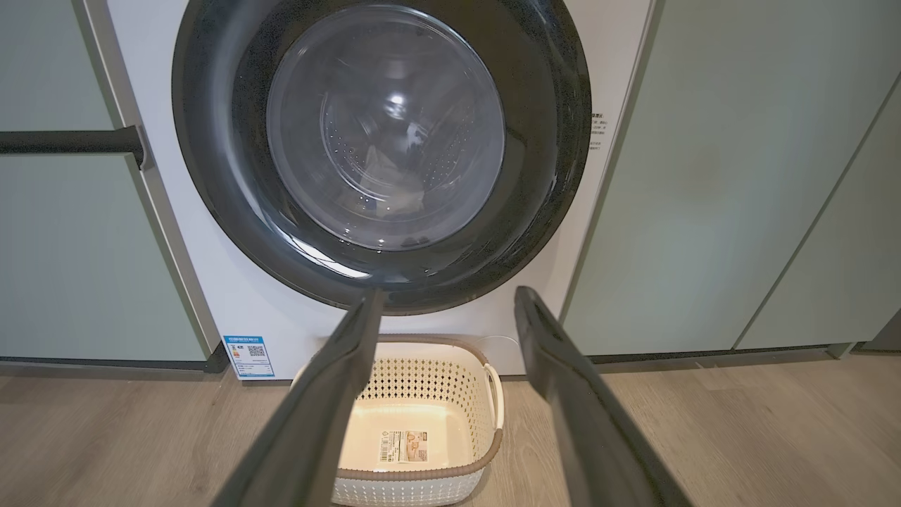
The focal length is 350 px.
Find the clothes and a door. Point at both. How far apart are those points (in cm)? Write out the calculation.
Clothes: pixel (383, 186), depth ≈ 48.5 cm
Door: pixel (549, 141), depth ≈ 41.4 cm
Offset across the image ≈ 21.7 cm
Depth offset = 48.5 − 41.4 = 7.1 cm
Total distance = √(offset across the image² + depth offset²) = √(21.7² + 7.1²) = 22.8 cm
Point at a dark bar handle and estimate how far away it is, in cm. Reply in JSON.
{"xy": [70, 141], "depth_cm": 41.3}
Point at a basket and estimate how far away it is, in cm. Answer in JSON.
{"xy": [423, 380], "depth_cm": 64.6}
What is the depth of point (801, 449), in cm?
61.4
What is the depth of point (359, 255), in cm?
51.0
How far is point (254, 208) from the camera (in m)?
0.46
